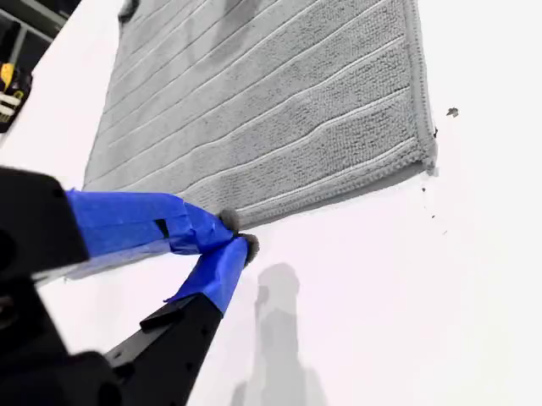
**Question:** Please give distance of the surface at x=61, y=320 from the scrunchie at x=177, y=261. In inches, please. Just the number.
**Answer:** not in frame

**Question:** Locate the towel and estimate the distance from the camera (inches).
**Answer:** x=279, y=119, 7.5 inches

